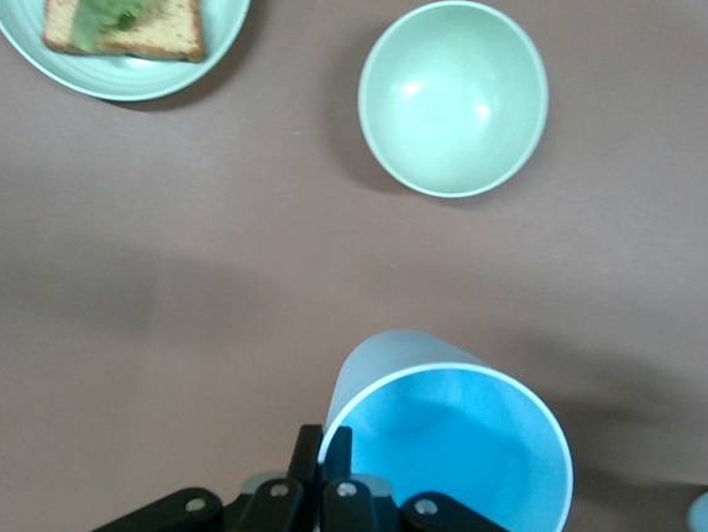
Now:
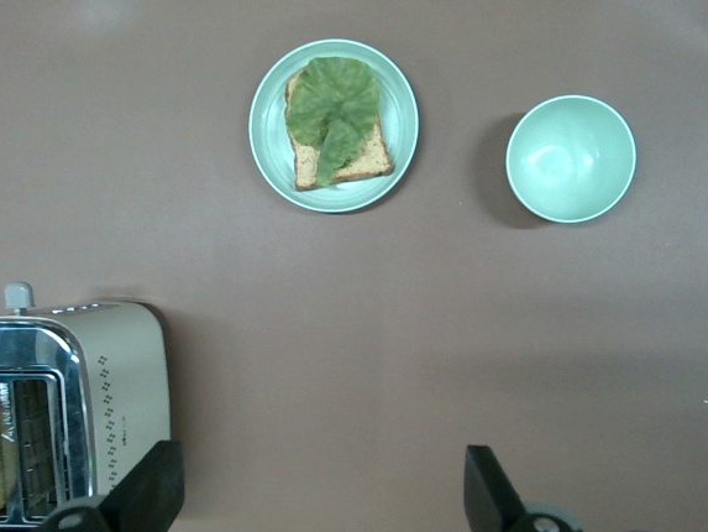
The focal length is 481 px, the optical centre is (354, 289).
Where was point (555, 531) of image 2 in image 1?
on the gripper
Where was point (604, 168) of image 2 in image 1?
[501, 131]
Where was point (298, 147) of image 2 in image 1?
out of view
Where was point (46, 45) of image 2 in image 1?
out of view
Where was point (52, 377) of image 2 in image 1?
out of view
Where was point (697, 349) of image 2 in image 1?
[558, 397]
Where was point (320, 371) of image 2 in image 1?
[55, 330]
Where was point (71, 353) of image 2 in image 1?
out of view
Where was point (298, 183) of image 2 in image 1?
[47, 36]
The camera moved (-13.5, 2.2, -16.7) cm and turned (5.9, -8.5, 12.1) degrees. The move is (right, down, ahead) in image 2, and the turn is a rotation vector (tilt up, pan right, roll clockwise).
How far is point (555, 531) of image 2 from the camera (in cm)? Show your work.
In image 1: it moves with the camera, so can't triangulate
Estimated depth ≈ 10.2 cm
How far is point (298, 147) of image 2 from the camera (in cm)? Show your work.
In image 1: out of view, so can't triangulate
Estimated depth ≈ 56.2 cm
